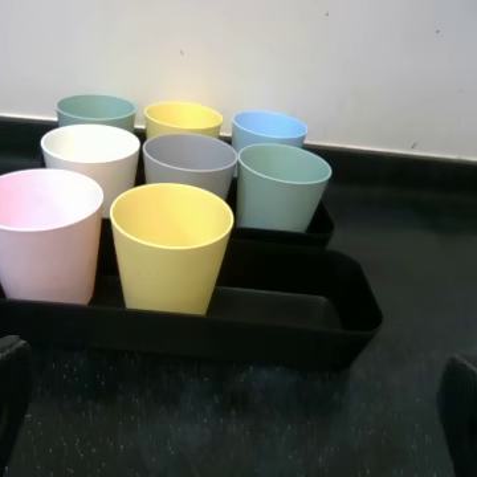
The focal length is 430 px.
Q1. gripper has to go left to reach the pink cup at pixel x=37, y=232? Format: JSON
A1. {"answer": true}

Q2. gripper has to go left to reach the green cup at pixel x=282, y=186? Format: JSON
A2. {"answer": false}

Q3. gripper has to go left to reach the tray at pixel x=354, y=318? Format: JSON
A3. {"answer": false}

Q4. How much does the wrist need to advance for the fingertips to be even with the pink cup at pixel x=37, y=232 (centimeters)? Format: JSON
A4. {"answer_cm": 13.0}

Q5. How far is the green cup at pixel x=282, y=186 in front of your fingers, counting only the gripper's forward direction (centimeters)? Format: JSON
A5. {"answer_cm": 23.3}

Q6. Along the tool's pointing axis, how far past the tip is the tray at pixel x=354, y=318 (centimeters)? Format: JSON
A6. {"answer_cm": 18.2}

